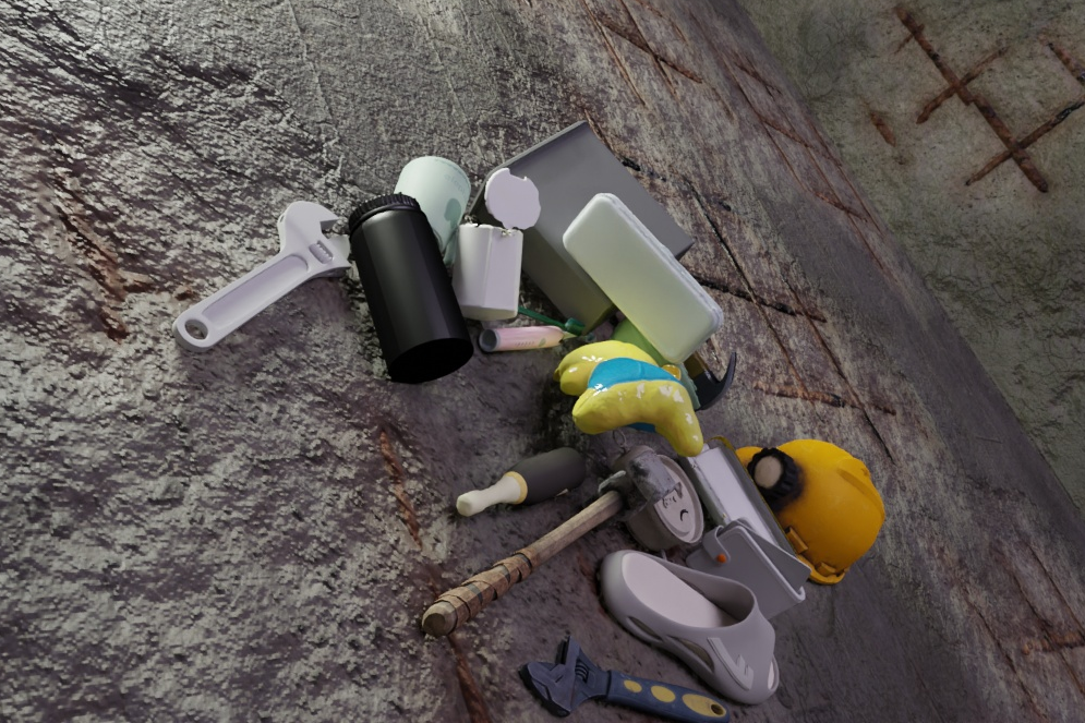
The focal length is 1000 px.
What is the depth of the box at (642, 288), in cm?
118.4
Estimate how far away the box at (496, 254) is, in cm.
110.7
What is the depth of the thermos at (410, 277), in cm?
100.8
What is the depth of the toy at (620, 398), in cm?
109.6
